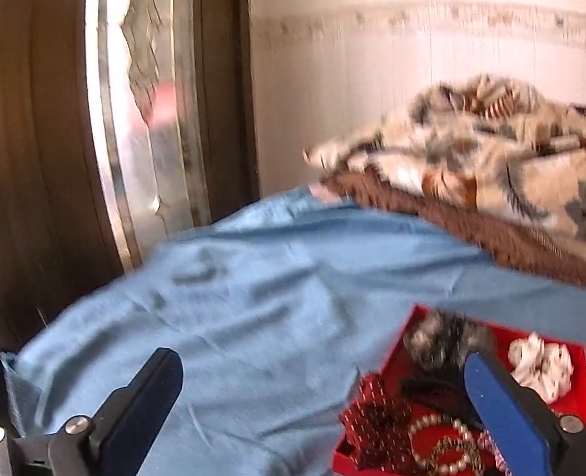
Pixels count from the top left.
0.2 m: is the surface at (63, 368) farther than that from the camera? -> yep
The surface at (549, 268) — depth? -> Approximately 48.7 cm.
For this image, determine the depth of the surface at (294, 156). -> It's roughly 118.7 cm from the lens.
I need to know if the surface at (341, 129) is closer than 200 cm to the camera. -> yep
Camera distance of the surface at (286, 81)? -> Roughly 111.8 cm.
